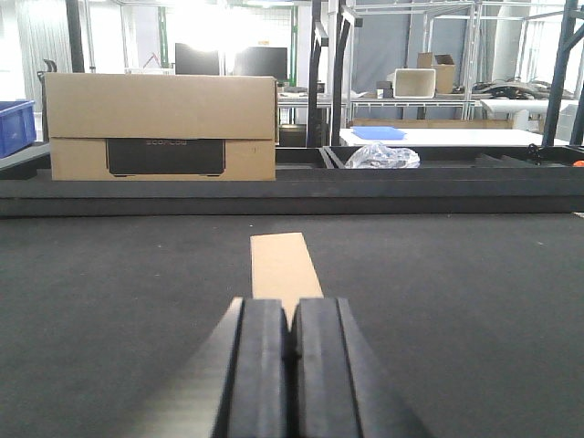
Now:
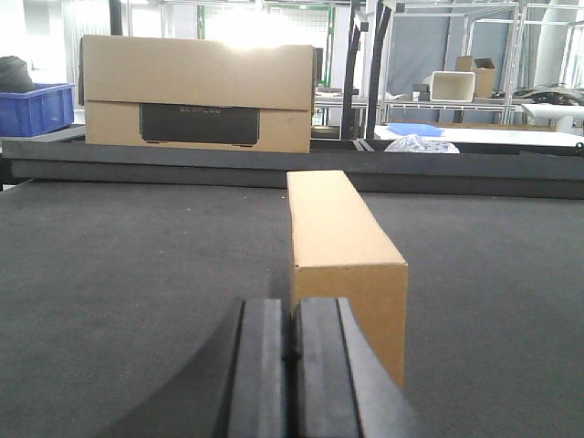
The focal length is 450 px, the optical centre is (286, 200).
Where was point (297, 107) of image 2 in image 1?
[261, 136]
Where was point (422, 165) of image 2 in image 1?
[382, 187]
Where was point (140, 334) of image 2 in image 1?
[119, 396]
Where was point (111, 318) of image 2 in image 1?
[91, 380]
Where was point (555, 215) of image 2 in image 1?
[503, 233]
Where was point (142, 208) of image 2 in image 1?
[114, 247]
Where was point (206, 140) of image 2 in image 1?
[174, 172]
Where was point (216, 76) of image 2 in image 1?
[181, 109]
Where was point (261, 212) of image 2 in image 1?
[230, 245]
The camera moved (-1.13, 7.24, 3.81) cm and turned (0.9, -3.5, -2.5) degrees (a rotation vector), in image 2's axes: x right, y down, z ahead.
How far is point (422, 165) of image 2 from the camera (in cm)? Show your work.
Same point in image 1: (382, 187)
Lens distortion: small
Corrected for the turn = (382, 187) rotated by (-0.9, 3.5, 2.5) degrees = (411, 199)
Shift in y = 199 - 165 = 34 px
Pixels from centre = 199 - 200 = -1 px
Depth = (focal length * move down - pixels from centre * move ahead) / shift = (450 * 7.24 - (-1) * 3.81) / 34 = (3258 - (-3.81)) / 34 = 3261.81 / 34 = 95.9 cm
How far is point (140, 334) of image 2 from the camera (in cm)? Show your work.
Same point in image 1: (119, 396)
Lens distortion: small
Corrected for the turn = (119, 396) rotated by (-0.9, 3.5, 2.5) degrees = (140, 393)
Shift in y = 393 - 334 = 59 px
Pixels from centre = 393 - 200 = 193 px
Depth = (focal length * move down - pixels from centre * move ahead) / shift = (450 * 7.24 - 193 * 3.81) / 59 = (3258 - 735.33) / 59 = 2522.67 / 59 = 42.8 cm
